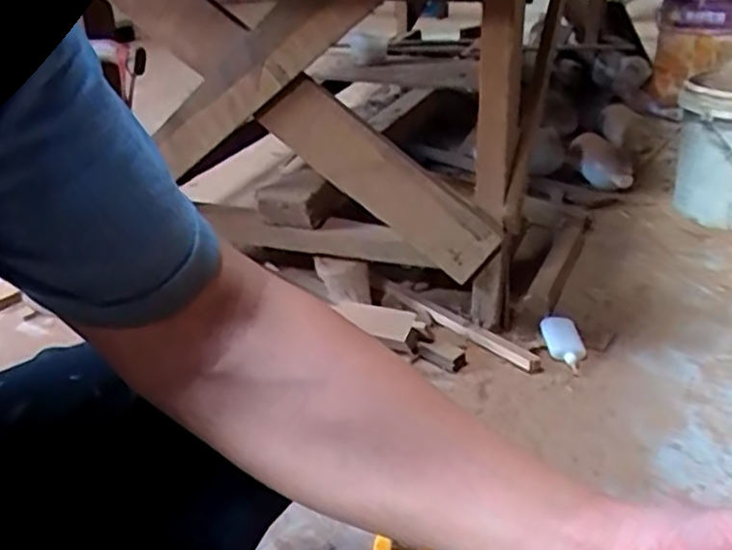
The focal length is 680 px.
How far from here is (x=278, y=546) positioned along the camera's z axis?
70.5 cm

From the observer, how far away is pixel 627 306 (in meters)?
1.07

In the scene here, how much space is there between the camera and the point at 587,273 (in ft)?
3.90

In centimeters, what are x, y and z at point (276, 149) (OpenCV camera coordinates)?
(-23.3, -32.4, 176.4)

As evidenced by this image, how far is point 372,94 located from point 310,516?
155.6cm

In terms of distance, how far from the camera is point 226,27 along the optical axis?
0.94 metres

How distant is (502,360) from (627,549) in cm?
64.4

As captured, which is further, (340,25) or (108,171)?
(340,25)

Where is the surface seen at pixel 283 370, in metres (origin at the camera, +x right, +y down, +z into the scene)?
(-0.040, 0.047, 0.335)

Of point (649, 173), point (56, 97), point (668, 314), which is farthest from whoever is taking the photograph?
point (649, 173)

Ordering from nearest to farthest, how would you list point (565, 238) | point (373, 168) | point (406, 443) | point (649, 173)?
point (406, 443)
point (373, 168)
point (565, 238)
point (649, 173)

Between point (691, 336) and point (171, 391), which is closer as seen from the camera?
point (171, 391)

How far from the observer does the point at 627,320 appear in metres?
1.05

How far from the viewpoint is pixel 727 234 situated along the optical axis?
1249 millimetres

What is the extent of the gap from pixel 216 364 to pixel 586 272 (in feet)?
3.21

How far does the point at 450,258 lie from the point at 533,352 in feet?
0.59

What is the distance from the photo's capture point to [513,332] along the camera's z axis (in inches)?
40.06

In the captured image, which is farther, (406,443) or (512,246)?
(512,246)

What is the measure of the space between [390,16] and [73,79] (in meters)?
2.24

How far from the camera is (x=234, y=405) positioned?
334 millimetres

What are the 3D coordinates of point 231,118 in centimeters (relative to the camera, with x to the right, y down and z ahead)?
(-19.0, -22.1, 96.3)

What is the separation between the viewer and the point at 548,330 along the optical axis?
995mm

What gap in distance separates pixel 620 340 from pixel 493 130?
405 mm
